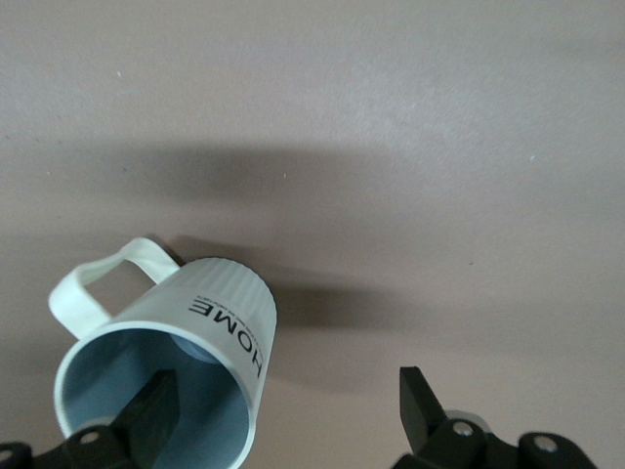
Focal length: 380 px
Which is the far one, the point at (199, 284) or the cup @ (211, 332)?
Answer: point at (199, 284)
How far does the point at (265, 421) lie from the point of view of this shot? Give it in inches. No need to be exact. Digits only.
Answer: 10
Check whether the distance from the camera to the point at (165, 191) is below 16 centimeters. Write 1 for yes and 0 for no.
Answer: 0
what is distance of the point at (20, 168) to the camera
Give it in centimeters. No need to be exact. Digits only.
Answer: 22
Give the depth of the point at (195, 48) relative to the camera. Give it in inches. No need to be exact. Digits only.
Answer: 8
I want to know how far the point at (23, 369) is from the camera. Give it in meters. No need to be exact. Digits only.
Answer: 0.25
